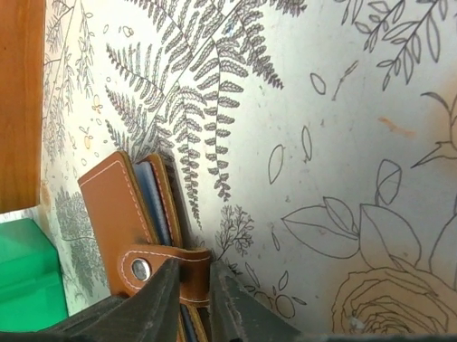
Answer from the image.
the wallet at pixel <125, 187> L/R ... Left
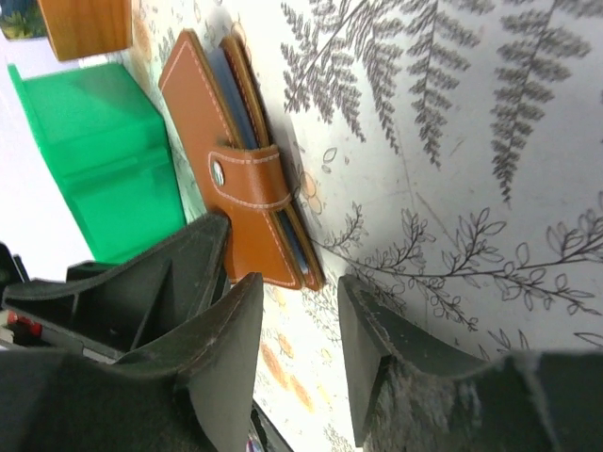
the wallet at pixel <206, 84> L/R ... Left
